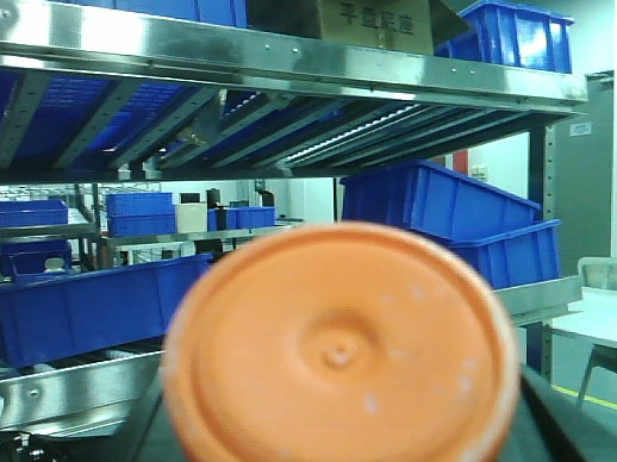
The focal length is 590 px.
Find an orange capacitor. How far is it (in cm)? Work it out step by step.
Location: (340, 370)
Endpoints: (163, 385), (518, 385)
Apparent size = 518 - 163 = 355 px
Physical size ≈ 4.7 cm
Distance = focal length × physical size / apparent size = 590 × 4.7 / 355 = 7.8 cm
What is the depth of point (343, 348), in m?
0.080
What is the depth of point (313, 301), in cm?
8.3
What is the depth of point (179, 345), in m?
0.081
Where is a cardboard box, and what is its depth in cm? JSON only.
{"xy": [372, 11], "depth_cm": 131.0}
